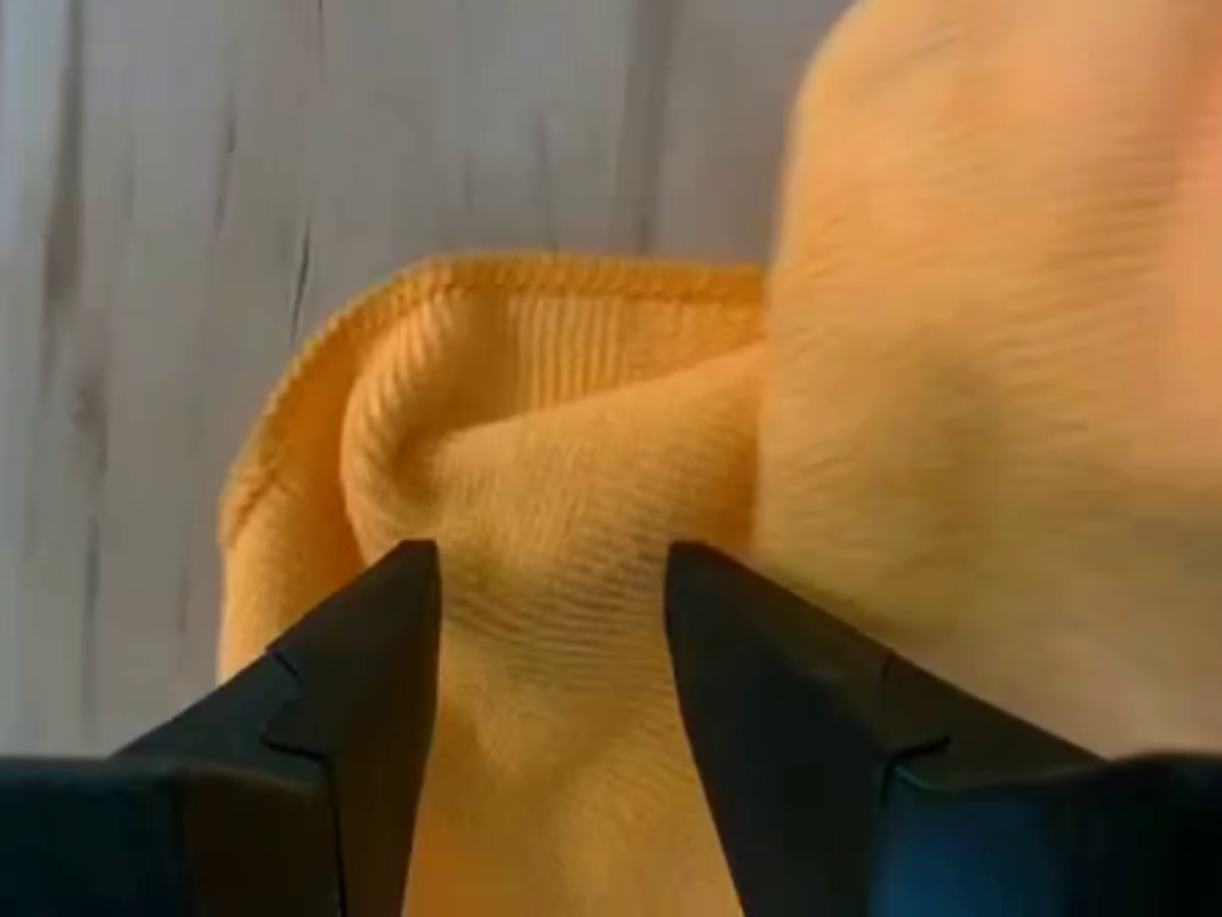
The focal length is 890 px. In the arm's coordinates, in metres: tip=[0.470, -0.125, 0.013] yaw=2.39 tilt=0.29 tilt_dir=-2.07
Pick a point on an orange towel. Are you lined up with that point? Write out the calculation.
Orange towel: at (1002, 435)
Where the gripper would land: (565, 581)
Gap right in the picture ~ 0.040 m
Gap up in the picture ~ 0.021 m
Picture right, in the arm's axes = (cos(yaw), sin(yaw)) = (cos(2.39), sin(2.39)) = (-0.731, 0.683)
Picture up, in the arm's axes = (-sin(yaw), cos(yaw)) = (-0.683, -0.731)
Move = gap right * picture right + gap up * picture up = 0.040 * (-0.731, 0.683) + 0.021 * (-0.683, -0.731) = (-0.044, 0.012) m
Goal = tip + move = (0.470, -0.125) + (-0.044, 0.012) = (0.426, -0.113) m
Distance to move = sqrt((-0.044)**2 + 0.012**2) = 0.046 m
Lined up (within 0.02 m)? 0.046 >= 0.02, so no
